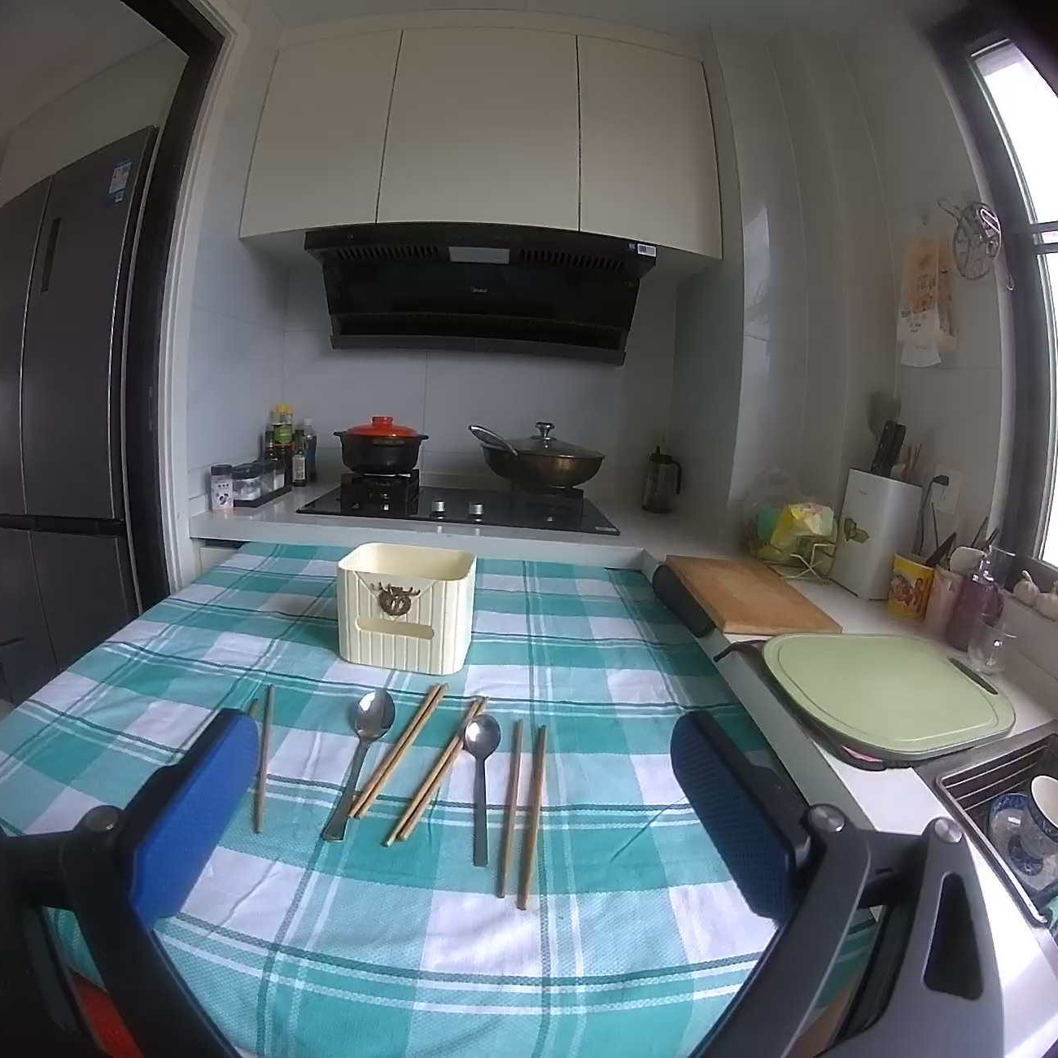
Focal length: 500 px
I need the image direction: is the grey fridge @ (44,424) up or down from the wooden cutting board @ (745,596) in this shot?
Up.
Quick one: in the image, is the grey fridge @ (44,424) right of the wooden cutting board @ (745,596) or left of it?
Left.
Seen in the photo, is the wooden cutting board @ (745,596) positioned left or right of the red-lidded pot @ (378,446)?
Right.
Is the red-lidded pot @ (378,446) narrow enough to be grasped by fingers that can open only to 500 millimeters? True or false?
True.
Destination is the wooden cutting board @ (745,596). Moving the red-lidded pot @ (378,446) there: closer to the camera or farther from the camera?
Closer.
